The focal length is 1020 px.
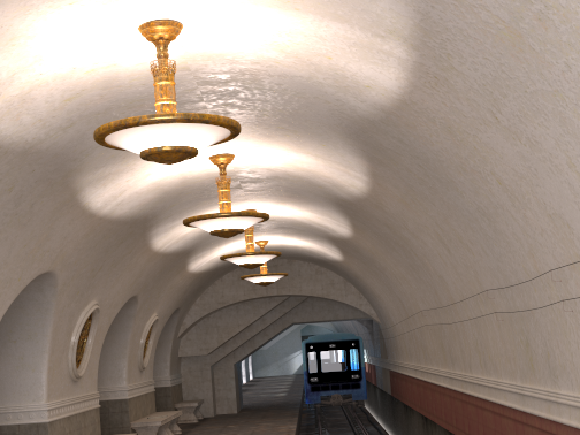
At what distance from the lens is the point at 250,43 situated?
751 centimetres

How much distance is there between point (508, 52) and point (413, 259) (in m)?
8.62

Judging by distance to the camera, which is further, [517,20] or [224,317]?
[224,317]

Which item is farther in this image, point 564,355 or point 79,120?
point 79,120

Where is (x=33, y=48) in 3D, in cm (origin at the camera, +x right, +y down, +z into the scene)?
(-172, -113, 690)

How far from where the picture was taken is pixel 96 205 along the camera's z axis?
11.8 metres

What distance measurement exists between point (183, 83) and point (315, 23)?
214 centimetres

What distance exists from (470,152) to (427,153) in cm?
101

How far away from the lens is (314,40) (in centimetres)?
715

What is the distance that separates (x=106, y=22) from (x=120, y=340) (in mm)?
13147

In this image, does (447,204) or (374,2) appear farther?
(447,204)

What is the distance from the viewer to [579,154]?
228 inches

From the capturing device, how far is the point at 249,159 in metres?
12.2

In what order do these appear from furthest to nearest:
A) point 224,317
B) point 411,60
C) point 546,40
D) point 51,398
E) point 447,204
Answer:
1. point 224,317
2. point 51,398
3. point 447,204
4. point 411,60
5. point 546,40

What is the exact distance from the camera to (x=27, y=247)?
10.8 m

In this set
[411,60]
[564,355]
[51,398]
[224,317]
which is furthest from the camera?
[224,317]

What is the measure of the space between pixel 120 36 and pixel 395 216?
5973 millimetres

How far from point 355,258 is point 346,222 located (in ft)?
13.9

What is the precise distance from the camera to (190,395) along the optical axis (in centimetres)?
2742

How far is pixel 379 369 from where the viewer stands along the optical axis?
30711 millimetres

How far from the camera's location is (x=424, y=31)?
6.05 m

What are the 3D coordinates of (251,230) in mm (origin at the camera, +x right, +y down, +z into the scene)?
(-630, 220, 16643)

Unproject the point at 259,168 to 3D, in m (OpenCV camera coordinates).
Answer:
(-0.38, -0.61, 12.84)
